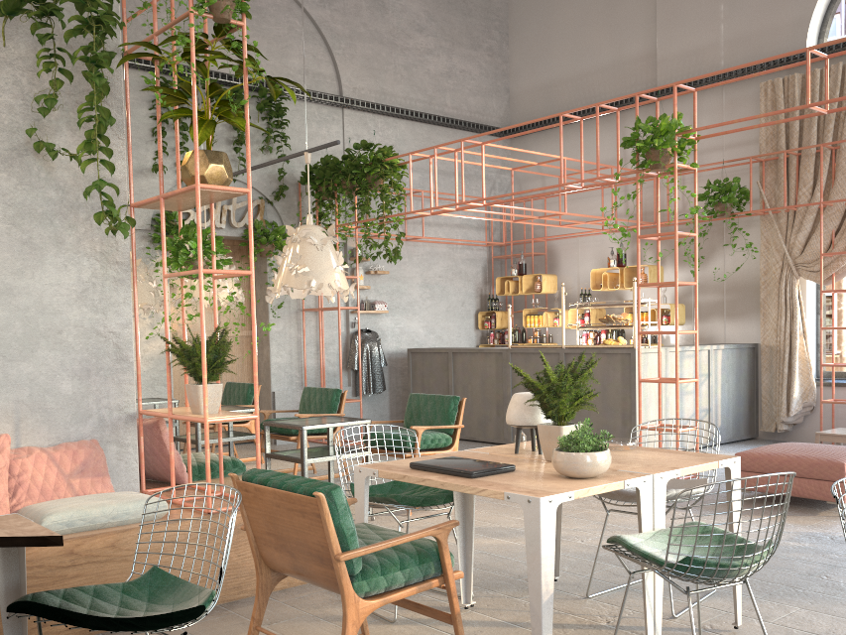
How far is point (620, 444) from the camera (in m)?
4.49
